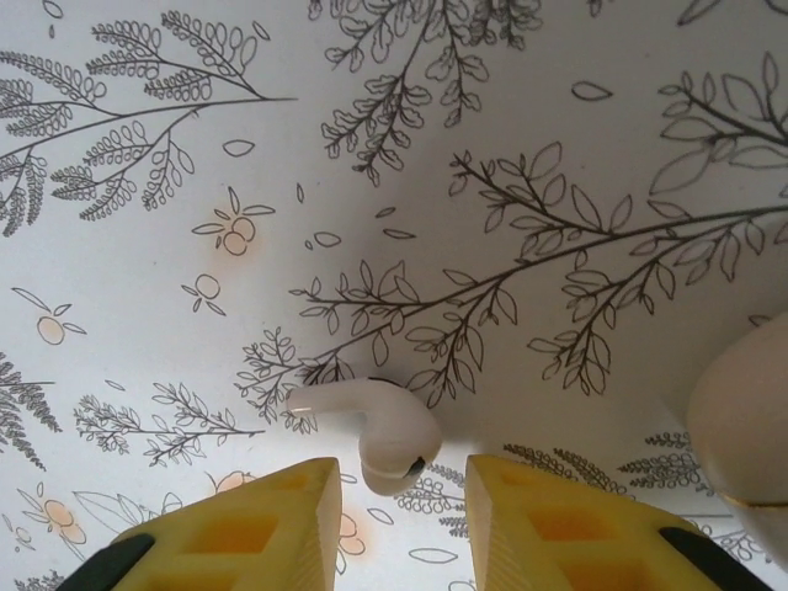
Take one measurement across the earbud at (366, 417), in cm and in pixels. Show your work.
Actual span ≈ 2.5 cm
Edges: (331, 383), (421, 470)
Apparent span = √((421 - 331)² + (470 - 383)²) = 125 px
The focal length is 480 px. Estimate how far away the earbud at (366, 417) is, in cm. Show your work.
Depth = focal length · actual span / apparent span = 480 · 2.5 / 125 = 9.6 cm
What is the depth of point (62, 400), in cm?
12.9
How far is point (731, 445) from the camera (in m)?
0.064
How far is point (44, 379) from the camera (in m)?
0.128
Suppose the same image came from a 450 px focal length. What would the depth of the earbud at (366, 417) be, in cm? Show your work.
Depth = focal length · actual span / apparent span = 450 · 2.5 / 125 = 9.0 cm
